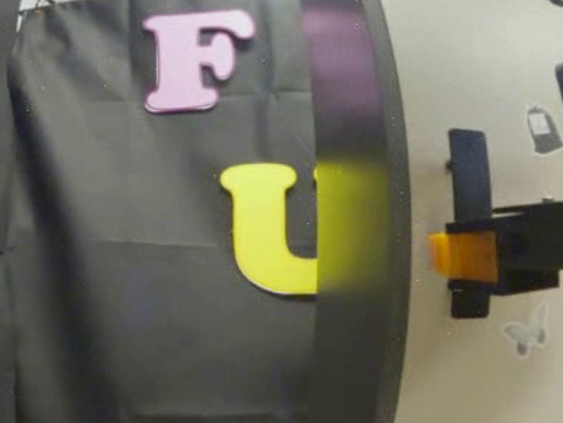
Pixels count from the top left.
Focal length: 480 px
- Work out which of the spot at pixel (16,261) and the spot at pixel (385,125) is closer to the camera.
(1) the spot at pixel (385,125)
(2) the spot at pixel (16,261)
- 1
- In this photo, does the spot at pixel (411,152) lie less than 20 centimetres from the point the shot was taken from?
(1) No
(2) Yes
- 1
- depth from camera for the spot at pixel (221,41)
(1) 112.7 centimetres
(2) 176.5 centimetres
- 1
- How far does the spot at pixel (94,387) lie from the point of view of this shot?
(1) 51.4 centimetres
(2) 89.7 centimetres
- 2
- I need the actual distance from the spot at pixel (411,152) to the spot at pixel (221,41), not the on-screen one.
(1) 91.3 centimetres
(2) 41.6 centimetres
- 1
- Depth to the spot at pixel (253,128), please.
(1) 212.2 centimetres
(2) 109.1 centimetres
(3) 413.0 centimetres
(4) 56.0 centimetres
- 2
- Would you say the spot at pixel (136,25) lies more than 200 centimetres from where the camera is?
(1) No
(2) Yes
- 1
